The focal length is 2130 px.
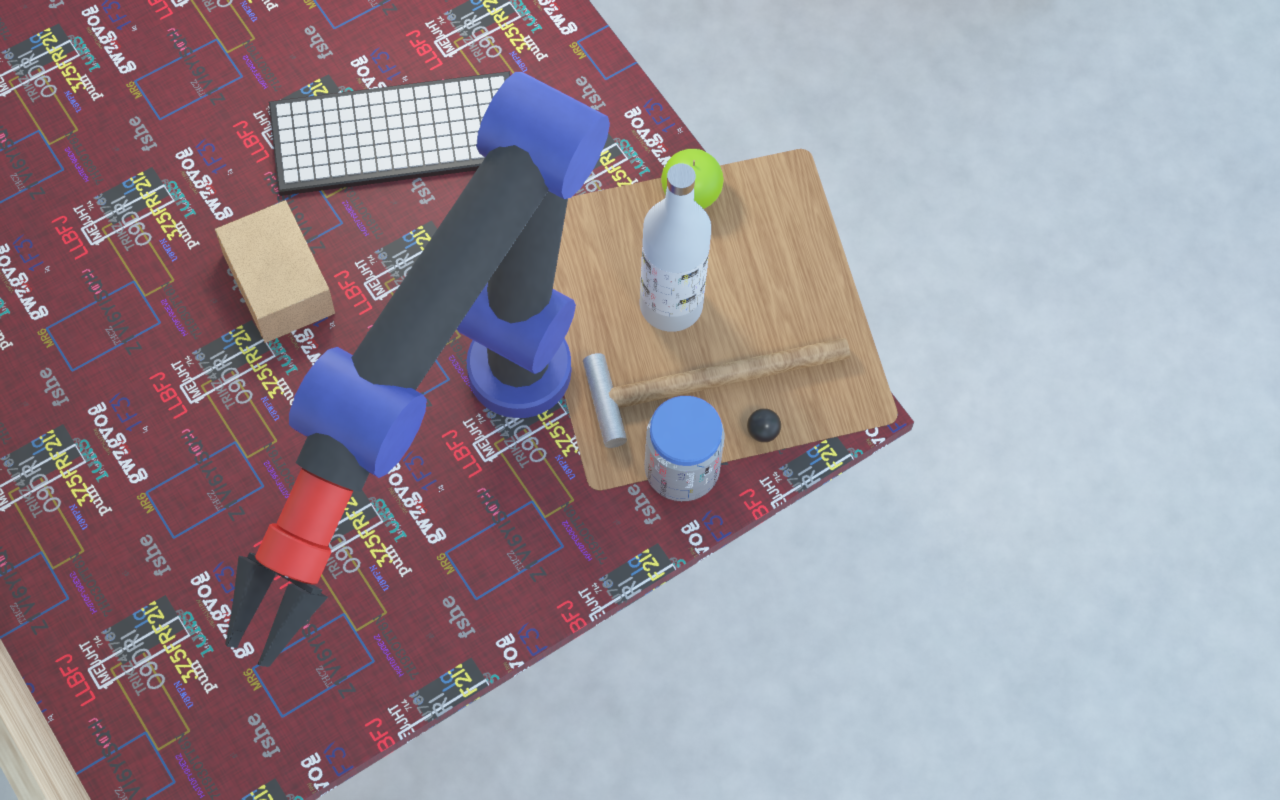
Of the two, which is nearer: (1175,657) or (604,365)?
(604,365)

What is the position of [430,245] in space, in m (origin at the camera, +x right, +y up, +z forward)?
(-0.206, 0.152, 2.093)

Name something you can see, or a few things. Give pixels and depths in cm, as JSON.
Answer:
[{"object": "hammer", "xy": [693, 381], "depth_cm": 247.3}, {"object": "ball", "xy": [764, 425], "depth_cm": 243.7}]

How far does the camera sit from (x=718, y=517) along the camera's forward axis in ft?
7.979

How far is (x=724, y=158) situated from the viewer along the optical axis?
3568 millimetres

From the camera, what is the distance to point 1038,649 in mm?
3227

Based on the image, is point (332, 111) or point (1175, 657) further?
point (1175, 657)

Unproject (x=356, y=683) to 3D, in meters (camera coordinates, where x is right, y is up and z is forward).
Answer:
(-0.312, -0.312, 2.342)

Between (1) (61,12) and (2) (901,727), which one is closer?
(1) (61,12)

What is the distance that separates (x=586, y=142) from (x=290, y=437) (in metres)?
0.590

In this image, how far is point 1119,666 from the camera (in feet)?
10.561

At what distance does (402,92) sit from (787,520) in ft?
3.352

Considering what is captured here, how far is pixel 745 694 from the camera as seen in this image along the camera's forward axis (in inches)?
125.50

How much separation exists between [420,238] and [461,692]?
57.1 cm

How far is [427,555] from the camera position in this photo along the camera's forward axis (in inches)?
94.69

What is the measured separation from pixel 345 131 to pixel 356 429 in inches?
26.63

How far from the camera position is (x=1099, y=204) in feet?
11.640

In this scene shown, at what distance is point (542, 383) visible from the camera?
2456 millimetres
